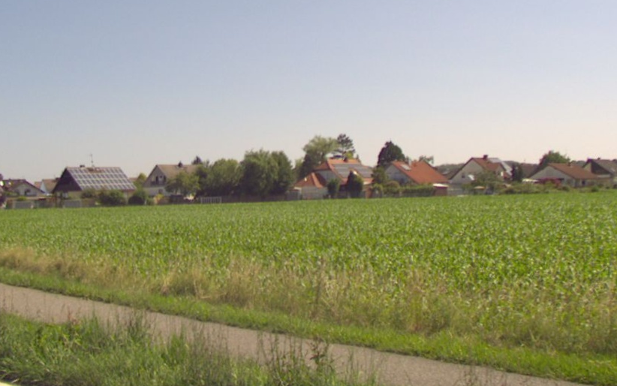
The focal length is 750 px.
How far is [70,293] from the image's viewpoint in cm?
1255

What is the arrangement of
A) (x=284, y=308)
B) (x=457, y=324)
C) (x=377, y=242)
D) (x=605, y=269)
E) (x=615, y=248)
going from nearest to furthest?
1. (x=457, y=324)
2. (x=284, y=308)
3. (x=605, y=269)
4. (x=615, y=248)
5. (x=377, y=242)

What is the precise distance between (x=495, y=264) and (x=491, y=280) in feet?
8.93

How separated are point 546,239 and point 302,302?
16.9 meters

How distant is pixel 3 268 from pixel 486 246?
13.5 m

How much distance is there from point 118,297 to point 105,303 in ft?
0.89

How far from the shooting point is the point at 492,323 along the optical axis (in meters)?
8.95

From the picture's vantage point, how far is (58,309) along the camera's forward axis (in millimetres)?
10931

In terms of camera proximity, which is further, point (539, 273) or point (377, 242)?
point (377, 242)

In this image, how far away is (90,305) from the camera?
11366 mm

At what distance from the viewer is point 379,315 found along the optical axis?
32.6 ft

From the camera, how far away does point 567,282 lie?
52.9 feet

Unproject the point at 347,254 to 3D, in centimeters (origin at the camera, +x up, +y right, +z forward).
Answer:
(-177, 111, 2247)

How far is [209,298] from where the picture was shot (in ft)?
38.4

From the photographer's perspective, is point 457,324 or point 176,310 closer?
point 457,324

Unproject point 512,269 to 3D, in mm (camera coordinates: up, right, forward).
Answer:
(-1677, 4491, 17615)

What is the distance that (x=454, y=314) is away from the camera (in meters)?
9.53

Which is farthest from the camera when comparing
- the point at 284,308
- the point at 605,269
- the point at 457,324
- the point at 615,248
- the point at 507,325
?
the point at 615,248

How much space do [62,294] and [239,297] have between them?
3.42 metres

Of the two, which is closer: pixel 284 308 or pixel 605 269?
pixel 284 308

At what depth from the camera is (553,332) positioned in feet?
28.7

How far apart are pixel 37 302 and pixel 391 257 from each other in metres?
11.3

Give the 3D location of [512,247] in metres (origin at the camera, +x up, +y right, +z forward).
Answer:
(-1.45, 5.52, 21.71)
